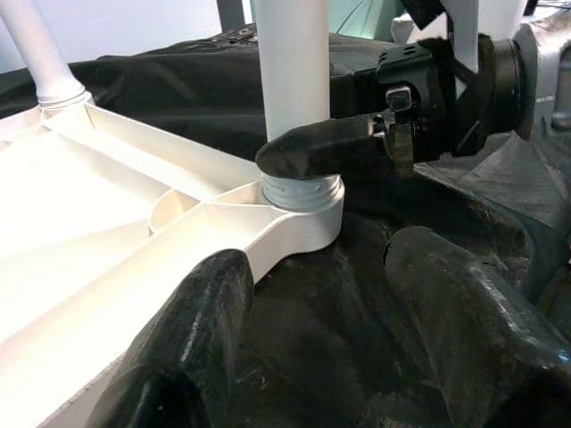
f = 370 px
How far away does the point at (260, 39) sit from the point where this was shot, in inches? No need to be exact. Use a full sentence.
The point at (260, 39) appears at a camera distance of 7in.
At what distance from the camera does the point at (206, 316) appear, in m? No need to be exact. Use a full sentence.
The point at (206, 316) appears at a camera distance of 0.07m.
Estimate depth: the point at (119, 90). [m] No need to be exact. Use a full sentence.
The point at (119, 90) appears at a camera distance of 0.43m.
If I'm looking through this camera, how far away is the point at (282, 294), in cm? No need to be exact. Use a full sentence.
The distance from the camera to the point at (282, 294) is 20cm.
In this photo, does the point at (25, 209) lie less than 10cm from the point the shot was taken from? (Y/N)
N
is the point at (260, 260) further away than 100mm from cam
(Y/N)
Y
